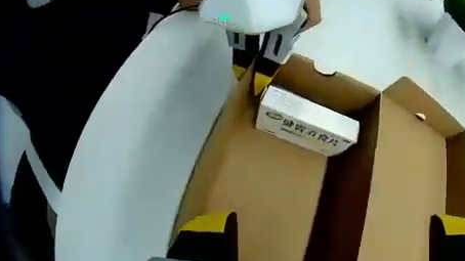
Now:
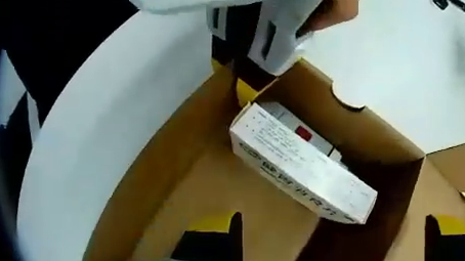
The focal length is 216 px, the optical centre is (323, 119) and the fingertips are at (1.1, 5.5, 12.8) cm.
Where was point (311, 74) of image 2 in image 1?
[300, 60]
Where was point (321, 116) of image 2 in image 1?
[309, 85]
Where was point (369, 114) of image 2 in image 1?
[339, 75]
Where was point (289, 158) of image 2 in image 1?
[300, 110]
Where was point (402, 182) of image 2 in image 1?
[372, 114]
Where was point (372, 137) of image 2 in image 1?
[344, 90]
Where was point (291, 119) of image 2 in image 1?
[290, 94]
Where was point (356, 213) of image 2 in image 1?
[350, 135]
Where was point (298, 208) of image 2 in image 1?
[311, 153]
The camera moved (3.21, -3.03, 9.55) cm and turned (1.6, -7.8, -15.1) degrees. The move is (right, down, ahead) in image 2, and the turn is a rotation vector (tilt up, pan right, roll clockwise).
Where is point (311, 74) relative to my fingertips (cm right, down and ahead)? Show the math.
Match in image 1: (300, 60)
Lens distortion: small
Without the rotation = (300, 60) rotated by (-1.6, 7.8, 15.1) degrees = (344, 66)
Disparity in x = 344 - 311 = 33 px
Pixels from centre = 344 - 323 = 21 px
Depth = (focal length × move right - pixels from centre × move ahead) / disparity = (216 × 3.21 - 21 × 9.55) / 33 = (693.36 - 200.55) / 33 = 492.81 / 33 = 14.9 cm
Right of the camera = (x - centre x) × depth / focal length = (311 - 323) × 14.9 / 216 = -0.8 cm
Down from the camera = (y - centre y) × depth / focal length = (74 - 119) × 14.9 / 216 = -3.1 cm
From the fingertips = (right, down, depth) - fingertips = (-0.8, -3.1, 14.9) - (1.1, 5.5, 12.8) = (-1.9, -8.6, 2.1) cm
Between the fingers? no
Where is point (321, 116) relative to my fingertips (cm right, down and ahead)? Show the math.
Match in image 1: (309, 85)
Lens distortion: small
Without the rotation = (309, 85) rotated by (-1.6, 7.8, 15.1) degrees = (347, 92)
Disparity in x = 347 - 321 = 26 px
Pixels from centre = 347 - 323 = 24 px
Depth = (focal length × move right - pixels from centre × move ahead) / disparity = (216 × 3.21 - 24 × 9.55) / 26 = (693.36 - 229.2) / 26 = 464.16 / 26 = 17.9 cm
Right of the camera = (x - centre x) × depth / focal length = (321 - 323) × 17.9 / 216 = -0.2 cm
Down from the camera = (y - centre y) × depth / focal length = (116 - 119) × 17.9 / 216 = -0.2 cm
From the fingertips = (right, down, depth) - fingertips = (-0.2, -0.2, 17.9) - (1.1, 5.5, 12.8) = (-1.3, -5.7, 5.1) cm
Between the fingers? no
